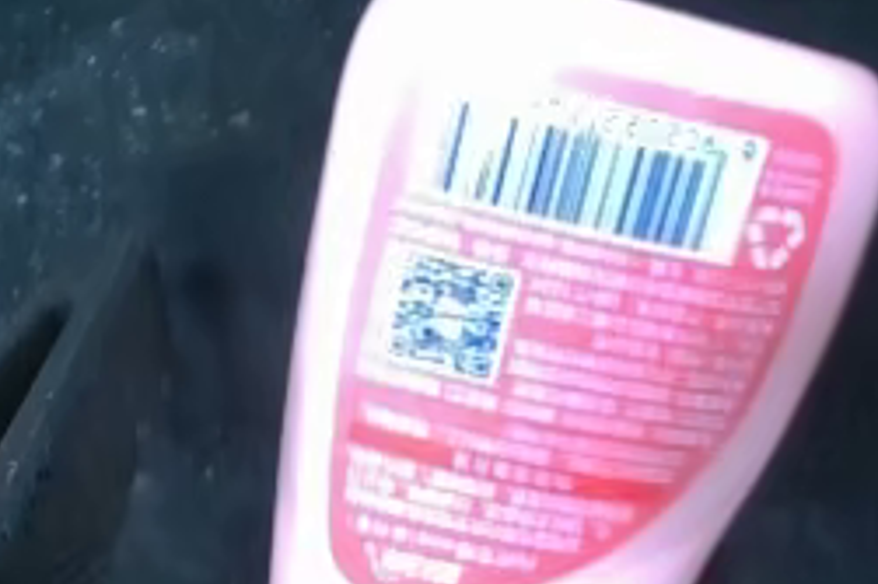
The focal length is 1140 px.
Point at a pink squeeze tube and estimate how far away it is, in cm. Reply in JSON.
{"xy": [606, 176], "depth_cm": 10.2}
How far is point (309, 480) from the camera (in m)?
0.113
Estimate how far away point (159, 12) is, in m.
0.124
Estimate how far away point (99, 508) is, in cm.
10.8
